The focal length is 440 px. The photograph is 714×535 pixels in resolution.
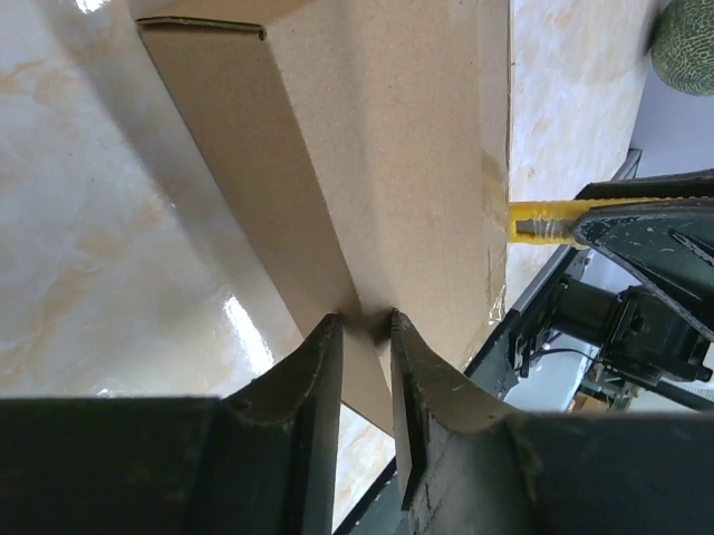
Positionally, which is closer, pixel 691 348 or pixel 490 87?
pixel 490 87

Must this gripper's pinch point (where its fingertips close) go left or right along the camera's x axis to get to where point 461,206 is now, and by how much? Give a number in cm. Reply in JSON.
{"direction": "right", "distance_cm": 3.5}

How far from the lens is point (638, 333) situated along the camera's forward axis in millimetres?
421

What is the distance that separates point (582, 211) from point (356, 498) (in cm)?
24.0

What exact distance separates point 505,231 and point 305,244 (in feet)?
0.371

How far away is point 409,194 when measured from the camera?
12.9cm

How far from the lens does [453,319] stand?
0.186m

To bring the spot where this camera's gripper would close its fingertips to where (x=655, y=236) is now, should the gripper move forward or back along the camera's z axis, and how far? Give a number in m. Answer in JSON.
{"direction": "forward", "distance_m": 0.021}

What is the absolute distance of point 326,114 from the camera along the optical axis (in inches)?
3.73

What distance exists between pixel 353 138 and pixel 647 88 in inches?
25.54

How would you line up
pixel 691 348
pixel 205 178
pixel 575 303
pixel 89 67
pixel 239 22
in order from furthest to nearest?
pixel 575 303 → pixel 691 348 → pixel 205 178 → pixel 89 67 → pixel 239 22

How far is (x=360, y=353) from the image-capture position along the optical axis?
6.12 inches

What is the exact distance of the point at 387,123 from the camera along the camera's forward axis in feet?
0.364

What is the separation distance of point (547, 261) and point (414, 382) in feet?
1.391

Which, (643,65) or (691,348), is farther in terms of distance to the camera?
(643,65)

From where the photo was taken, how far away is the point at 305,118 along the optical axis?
0.091m

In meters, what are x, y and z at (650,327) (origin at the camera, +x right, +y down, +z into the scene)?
(0.277, 0.057, 0.415)

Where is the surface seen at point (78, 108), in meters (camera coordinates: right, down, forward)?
(-0.067, -0.038, 0.102)

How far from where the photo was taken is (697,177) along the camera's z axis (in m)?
0.170

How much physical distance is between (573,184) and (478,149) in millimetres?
343

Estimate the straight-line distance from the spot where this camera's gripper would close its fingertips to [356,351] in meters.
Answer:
0.013

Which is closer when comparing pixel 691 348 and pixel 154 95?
pixel 154 95

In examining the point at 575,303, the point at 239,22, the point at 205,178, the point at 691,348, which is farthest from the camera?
the point at 575,303

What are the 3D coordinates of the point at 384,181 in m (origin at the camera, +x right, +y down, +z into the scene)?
(0.006, -0.024, 0.118)

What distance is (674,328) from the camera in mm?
404

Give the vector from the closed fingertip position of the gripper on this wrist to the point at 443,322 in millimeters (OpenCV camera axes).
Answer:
(32, 3, 29)

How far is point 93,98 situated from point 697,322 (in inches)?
8.88
